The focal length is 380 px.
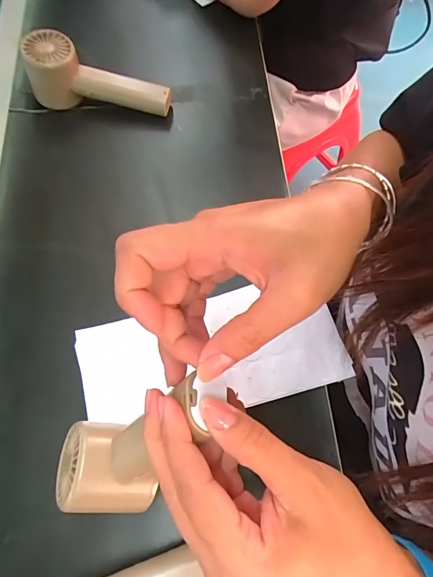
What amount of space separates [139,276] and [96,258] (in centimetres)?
24.3

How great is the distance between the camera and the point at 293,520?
6.51 inches

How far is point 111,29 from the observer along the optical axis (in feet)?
2.05

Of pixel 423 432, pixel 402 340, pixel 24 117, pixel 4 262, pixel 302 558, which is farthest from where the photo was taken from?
pixel 24 117

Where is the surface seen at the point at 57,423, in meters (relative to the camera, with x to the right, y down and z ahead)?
(-0.131, 0.112, 0.318)

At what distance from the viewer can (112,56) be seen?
665 mm

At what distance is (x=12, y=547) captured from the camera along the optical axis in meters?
0.28

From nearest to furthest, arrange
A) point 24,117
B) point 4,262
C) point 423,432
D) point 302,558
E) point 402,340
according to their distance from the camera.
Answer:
1. point 302,558
2. point 423,432
3. point 402,340
4. point 4,262
5. point 24,117

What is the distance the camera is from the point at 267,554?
0.15 meters

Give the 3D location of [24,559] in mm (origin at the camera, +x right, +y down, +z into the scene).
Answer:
(-140, 198, 281)

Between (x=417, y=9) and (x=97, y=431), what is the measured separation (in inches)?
31.46

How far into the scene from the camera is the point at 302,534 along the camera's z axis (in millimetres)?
161

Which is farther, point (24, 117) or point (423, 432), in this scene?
point (24, 117)

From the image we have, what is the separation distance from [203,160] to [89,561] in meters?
0.40

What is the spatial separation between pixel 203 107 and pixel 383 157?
0.781 feet

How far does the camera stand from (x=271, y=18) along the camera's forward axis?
49.2 centimetres

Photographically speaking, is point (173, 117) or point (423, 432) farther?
point (173, 117)

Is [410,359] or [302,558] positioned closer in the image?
[302,558]

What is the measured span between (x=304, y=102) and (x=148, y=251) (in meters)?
0.58

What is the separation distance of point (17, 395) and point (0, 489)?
7.1 centimetres

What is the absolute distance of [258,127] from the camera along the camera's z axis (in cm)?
44.7

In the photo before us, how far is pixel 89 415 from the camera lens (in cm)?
31.2

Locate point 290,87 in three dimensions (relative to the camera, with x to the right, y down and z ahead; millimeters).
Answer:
(120, -329, 627)
